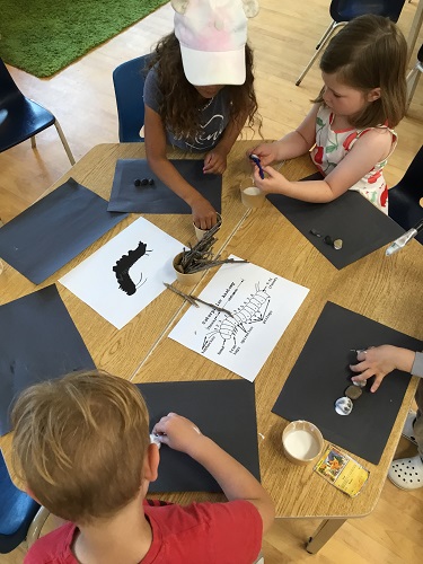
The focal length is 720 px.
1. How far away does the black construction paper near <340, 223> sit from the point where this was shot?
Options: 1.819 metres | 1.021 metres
1.819 metres
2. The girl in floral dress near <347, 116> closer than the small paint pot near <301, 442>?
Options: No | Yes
No
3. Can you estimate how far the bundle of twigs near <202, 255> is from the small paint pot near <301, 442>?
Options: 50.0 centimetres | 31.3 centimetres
50.0 centimetres
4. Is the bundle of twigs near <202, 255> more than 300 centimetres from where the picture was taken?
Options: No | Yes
No
